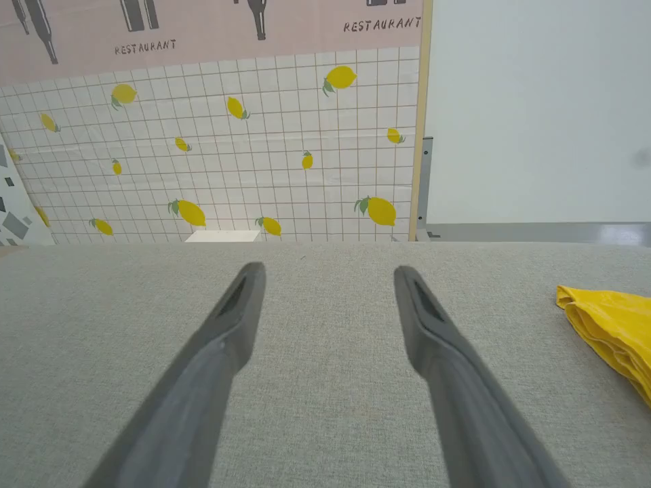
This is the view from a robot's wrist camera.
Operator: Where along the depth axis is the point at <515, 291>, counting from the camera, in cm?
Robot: ~35.1 centimetres
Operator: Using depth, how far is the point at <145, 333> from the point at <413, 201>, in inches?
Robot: ~31.0 inches
